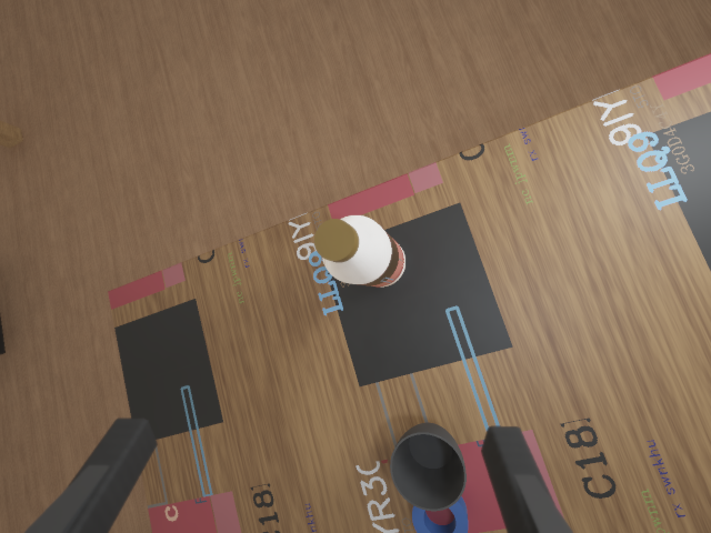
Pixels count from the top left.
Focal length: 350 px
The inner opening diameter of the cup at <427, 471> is 65 millimeters.
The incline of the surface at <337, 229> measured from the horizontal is 0 degrees.
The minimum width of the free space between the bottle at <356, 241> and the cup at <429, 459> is 143 millimeters.
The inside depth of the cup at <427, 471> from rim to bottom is 55 millimeters.
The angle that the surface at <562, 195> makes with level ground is 0 degrees.
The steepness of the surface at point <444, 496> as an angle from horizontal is 85 degrees.
